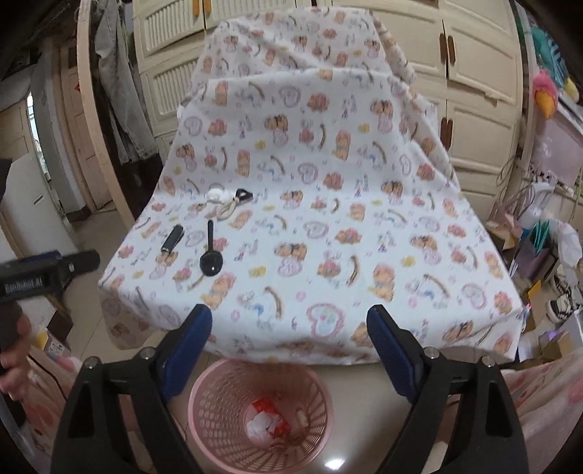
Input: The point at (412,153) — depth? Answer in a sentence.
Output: The distance between the camera and the point at (412,153) comes out to 0.307 m.
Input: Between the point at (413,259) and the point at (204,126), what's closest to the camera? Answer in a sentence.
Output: Of the point at (413,259) and the point at (204,126), the camera is closer to the point at (413,259).
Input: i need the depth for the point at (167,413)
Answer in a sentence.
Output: Along the camera's viewing axis, the point at (167,413) is 0.042 m out.
